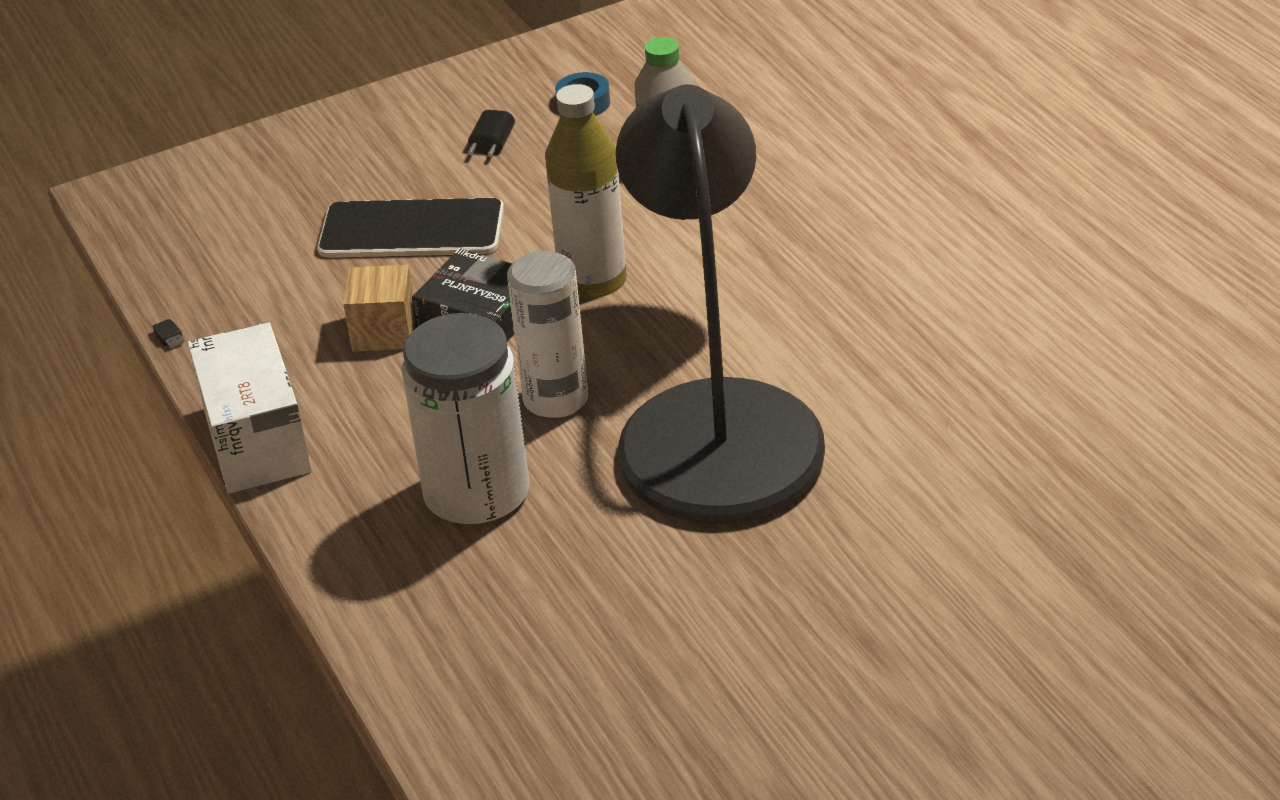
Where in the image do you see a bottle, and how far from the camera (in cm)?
(585, 195), 183.6 cm

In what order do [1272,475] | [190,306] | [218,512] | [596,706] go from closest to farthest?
[596,706] → [1272,475] → [190,306] → [218,512]

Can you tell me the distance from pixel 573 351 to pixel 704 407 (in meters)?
0.112

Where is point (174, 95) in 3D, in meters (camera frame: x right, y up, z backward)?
(-0.803, 0.525, -3.852)

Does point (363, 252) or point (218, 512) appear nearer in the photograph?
point (363, 252)

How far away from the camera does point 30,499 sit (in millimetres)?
3076

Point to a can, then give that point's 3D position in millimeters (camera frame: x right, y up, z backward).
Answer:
[548, 334], at (-71, 51, -1727)

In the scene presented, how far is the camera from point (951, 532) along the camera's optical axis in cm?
166.1

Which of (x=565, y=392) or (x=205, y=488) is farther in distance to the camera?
(x=205, y=488)

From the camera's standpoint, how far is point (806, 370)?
181.4cm

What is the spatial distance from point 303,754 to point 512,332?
39.37 inches

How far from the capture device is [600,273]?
189.0cm

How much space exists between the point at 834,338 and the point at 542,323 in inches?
10.48

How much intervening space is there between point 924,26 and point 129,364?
1.531 m

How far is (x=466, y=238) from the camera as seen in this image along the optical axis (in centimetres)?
196.9

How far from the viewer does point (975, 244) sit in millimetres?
1929

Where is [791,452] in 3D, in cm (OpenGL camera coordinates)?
(11.6, -4.0, -171.3)

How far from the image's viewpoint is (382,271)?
6.133 feet

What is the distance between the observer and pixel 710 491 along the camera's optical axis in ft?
5.529
